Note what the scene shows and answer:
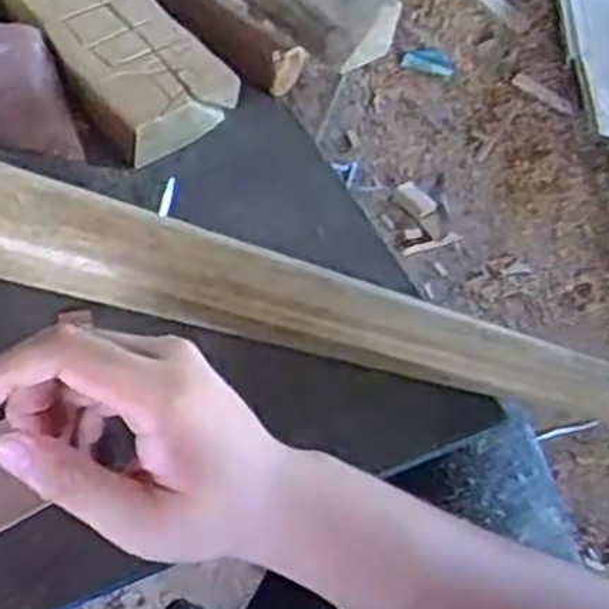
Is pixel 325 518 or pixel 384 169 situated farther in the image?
pixel 384 169

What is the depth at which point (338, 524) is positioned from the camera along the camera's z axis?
14.79 inches

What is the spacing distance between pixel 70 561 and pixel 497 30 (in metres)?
1.833

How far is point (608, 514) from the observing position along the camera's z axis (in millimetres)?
1334

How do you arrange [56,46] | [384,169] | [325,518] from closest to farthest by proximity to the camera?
1. [325,518]
2. [56,46]
3. [384,169]

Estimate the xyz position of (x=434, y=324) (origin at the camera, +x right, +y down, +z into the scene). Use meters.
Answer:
(0.060, 0.010, 0.445)

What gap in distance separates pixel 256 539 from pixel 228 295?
12.2 centimetres

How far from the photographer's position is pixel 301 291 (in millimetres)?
436

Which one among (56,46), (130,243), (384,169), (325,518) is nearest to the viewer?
(325,518)

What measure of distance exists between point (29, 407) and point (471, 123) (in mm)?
1604

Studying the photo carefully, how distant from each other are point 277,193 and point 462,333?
139 millimetres

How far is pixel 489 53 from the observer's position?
78.40 inches

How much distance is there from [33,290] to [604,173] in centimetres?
149.8

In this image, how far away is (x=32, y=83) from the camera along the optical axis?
1.614 feet

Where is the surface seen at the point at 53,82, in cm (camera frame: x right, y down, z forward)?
(-14.2, -12.7, 50.0)

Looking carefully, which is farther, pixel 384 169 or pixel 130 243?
pixel 384 169

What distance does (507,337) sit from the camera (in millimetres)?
452

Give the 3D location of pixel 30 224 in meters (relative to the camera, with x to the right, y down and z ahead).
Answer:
(-0.133, -0.039, 0.425)

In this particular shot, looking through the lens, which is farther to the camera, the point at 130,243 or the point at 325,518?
the point at 130,243

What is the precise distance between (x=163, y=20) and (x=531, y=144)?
54.12 inches

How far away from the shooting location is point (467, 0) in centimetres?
194.9

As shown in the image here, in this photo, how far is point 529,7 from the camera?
6.652ft

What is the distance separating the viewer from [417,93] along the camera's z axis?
1865mm
